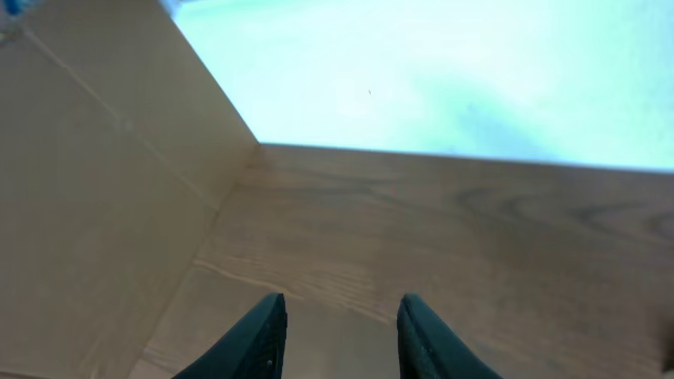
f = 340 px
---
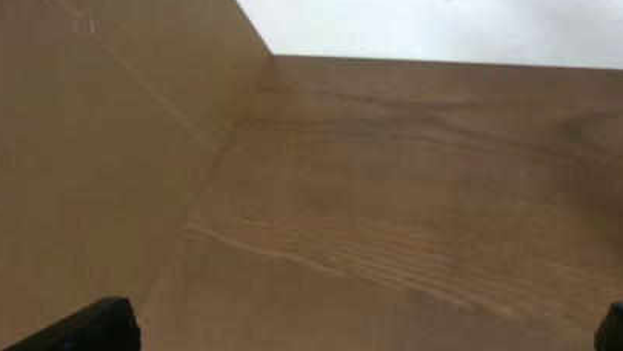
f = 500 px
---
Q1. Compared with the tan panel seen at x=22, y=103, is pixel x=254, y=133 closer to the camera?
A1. No.

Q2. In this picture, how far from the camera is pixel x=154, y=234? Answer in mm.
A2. Around 772 millimetres.

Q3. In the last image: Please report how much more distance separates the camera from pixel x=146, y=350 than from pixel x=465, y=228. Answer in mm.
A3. Around 114 millimetres.

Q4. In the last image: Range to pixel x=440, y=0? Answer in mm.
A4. Around 647 millimetres.

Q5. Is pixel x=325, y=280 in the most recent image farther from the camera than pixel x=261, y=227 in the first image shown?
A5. No.

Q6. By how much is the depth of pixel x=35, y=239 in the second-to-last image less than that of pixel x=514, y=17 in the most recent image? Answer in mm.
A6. 121 millimetres.

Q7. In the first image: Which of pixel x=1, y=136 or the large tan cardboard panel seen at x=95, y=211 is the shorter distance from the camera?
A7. Pixel x=1, y=136.

